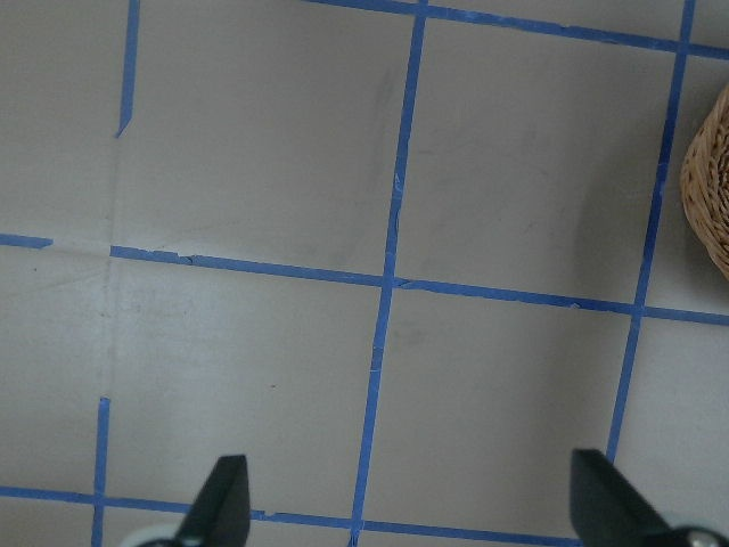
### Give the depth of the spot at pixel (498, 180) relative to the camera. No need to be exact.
Around 0.47 m

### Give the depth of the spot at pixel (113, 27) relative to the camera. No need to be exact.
Around 0.45 m

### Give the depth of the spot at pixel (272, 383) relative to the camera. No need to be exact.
Around 0.49 m

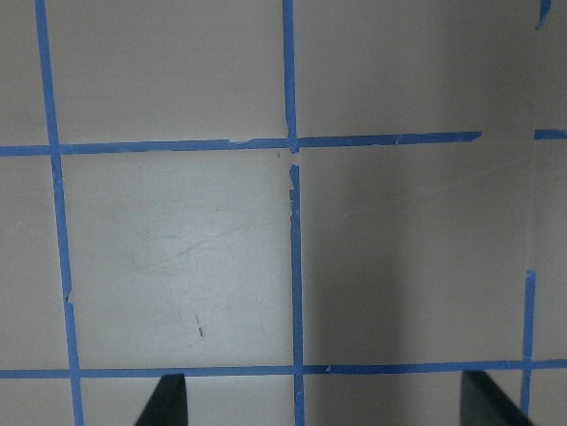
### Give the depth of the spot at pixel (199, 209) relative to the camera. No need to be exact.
Around 0.45 m

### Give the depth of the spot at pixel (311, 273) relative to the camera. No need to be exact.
Around 0.46 m

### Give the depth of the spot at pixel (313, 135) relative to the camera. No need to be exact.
Around 0.44 m

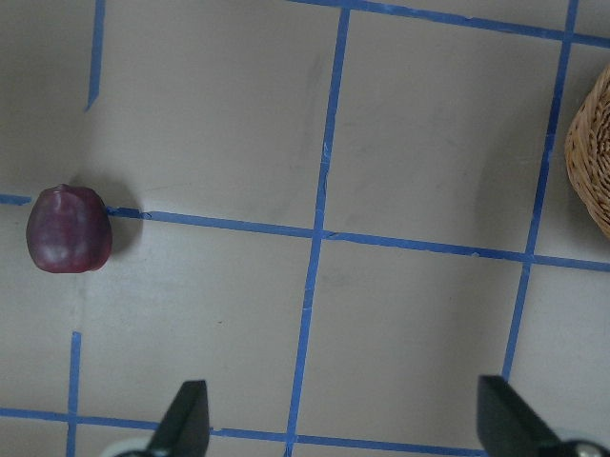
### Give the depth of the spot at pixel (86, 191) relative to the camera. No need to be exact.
Around 0.43 m

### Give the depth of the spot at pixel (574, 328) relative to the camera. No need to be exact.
Around 0.50 m

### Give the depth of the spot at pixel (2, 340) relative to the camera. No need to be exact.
Around 0.48 m

